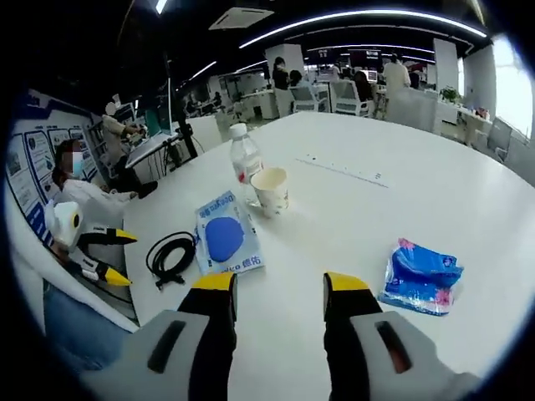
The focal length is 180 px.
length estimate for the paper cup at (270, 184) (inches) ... 3
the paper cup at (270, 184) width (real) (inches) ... 2
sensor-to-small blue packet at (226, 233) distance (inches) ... 13
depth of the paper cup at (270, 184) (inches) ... 13
